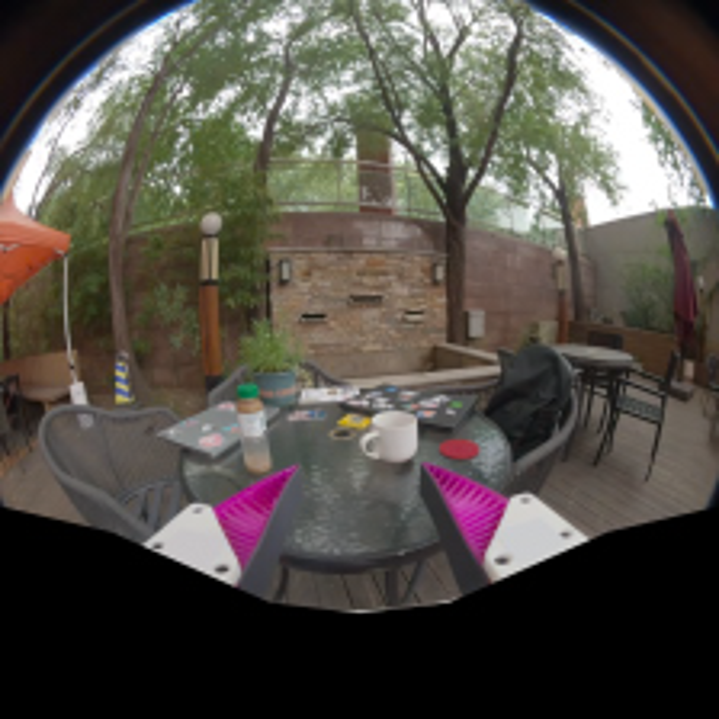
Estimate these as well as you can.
Q1. How much farther off is the spot at pixel 309,409 than the white mug at 393,434? In meters, please. No need to be exact. Return JSON.
A1. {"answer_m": 0.3}

Q2. More than 8 meters between the camera and the spot at pixel 479,255? Return JSON.
A2. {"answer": false}

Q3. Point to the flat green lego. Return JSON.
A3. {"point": null}

